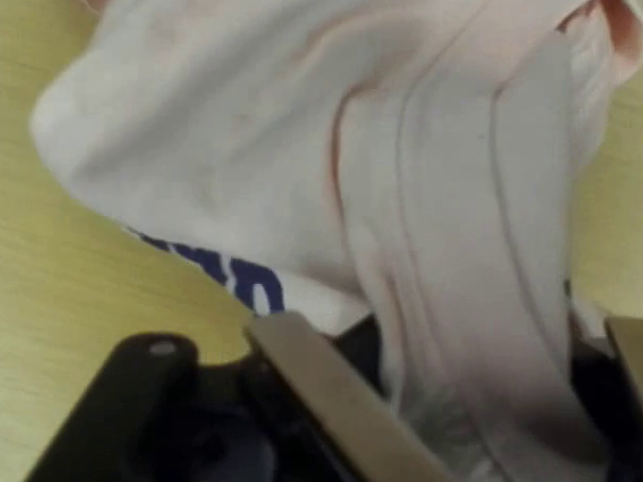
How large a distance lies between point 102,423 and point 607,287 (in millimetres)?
241

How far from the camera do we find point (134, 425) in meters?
0.102

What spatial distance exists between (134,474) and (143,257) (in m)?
0.224

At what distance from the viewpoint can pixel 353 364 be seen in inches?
4.94

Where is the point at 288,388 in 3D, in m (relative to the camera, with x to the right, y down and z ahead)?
(-0.005, 0.021, 0.111)

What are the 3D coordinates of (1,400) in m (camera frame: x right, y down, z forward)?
(-0.139, 0.069, 0.335)

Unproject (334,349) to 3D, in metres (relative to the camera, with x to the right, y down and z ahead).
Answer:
(0.002, 0.016, 0.119)

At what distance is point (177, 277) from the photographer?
31.4 cm

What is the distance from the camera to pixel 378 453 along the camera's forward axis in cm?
9.4

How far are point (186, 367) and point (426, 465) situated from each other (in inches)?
1.62

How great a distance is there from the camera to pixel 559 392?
13.1cm

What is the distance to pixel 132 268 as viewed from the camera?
0.314 meters

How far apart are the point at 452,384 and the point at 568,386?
0.020 metres

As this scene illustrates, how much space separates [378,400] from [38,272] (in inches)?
9.68

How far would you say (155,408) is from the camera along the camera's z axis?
0.106 metres

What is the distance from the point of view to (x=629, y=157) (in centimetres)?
28.7

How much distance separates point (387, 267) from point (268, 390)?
4.1cm

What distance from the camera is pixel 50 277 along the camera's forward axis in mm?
318
